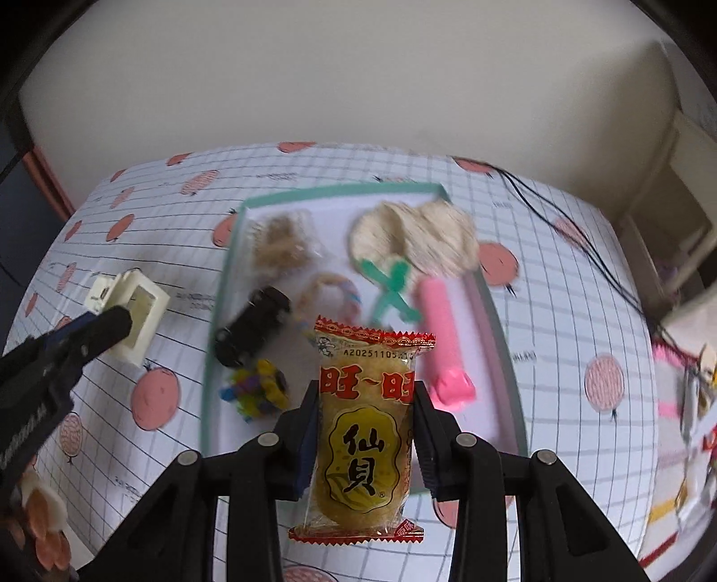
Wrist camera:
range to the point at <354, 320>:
23.3 centimetres
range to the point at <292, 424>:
8.8 centimetres
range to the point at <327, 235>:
28.0 centimetres
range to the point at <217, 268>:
27.0 centimetres
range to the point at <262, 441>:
7.7 centimetres
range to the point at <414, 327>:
22.7 centimetres
